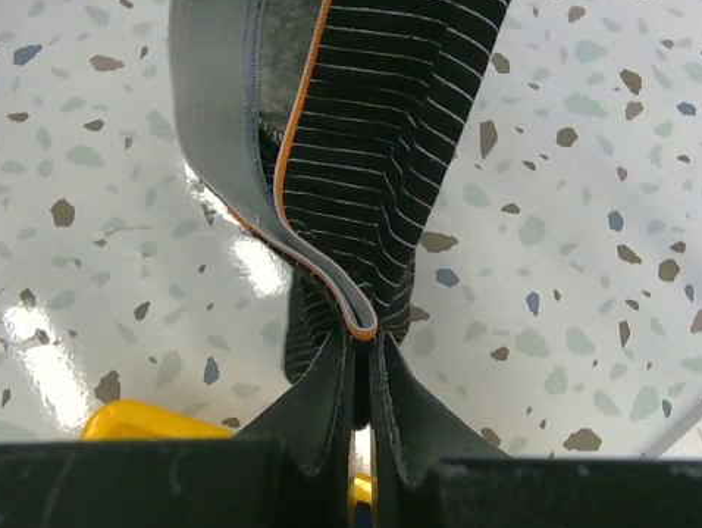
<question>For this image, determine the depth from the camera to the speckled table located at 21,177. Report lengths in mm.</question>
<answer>About 373 millimeters.</answer>
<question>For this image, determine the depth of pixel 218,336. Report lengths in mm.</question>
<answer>About 353 millimeters.</answer>
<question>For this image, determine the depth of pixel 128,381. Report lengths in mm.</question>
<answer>About 340 millimeters.</answer>
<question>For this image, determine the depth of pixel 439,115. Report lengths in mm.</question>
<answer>About 134 millimeters.</answer>
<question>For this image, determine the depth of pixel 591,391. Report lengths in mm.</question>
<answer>About 365 millimeters.</answer>
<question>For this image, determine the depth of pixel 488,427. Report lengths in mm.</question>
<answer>About 351 millimeters.</answer>
